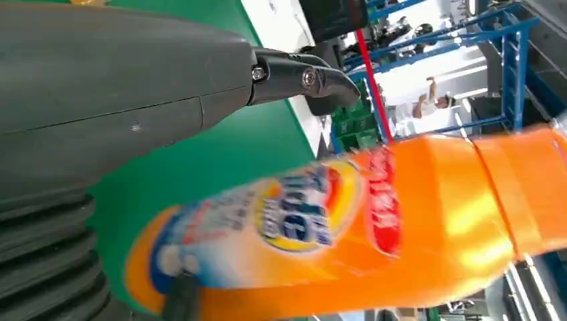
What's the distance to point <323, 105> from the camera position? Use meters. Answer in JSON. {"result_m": 1.054}
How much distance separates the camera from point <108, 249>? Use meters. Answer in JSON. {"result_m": 0.311}
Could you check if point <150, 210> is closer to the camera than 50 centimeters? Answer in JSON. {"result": true}
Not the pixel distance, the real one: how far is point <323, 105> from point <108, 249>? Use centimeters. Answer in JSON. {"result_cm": 86.7}
